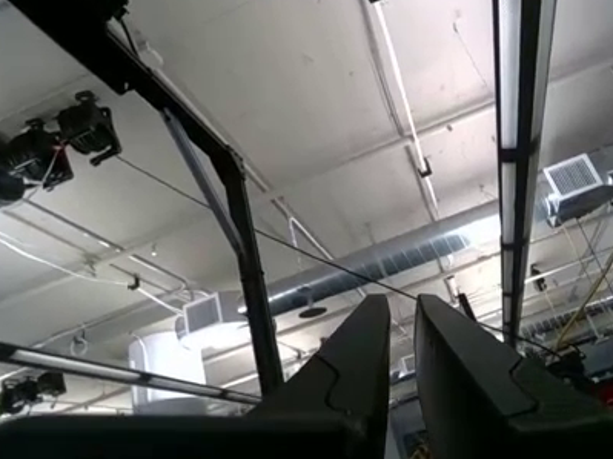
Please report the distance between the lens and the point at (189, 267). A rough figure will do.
roughly 388 cm
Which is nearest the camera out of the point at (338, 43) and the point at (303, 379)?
the point at (303, 379)
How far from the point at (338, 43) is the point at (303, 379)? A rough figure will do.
roughly 247 cm
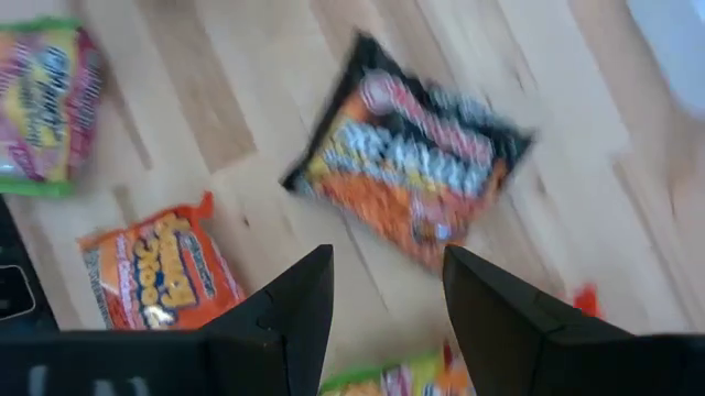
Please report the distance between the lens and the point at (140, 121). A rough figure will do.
roughly 31 cm
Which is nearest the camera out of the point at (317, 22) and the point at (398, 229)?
the point at (398, 229)
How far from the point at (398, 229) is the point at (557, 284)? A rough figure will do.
roughly 13 cm
